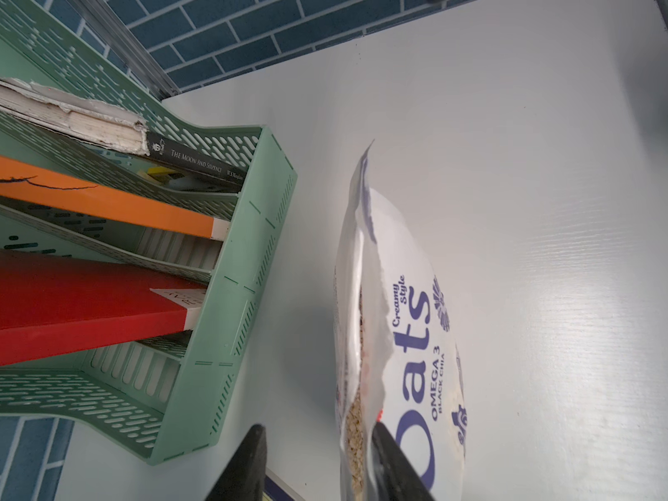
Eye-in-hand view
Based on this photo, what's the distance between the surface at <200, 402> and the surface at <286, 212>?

Roughly 216 mm

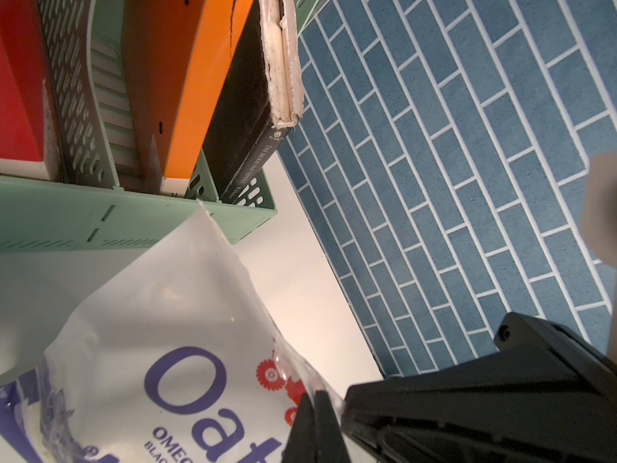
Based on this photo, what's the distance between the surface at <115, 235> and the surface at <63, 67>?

Roughly 123 mm

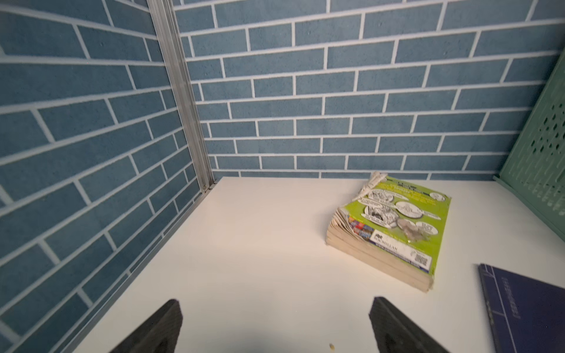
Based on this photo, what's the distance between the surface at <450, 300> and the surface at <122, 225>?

Roughly 472 mm

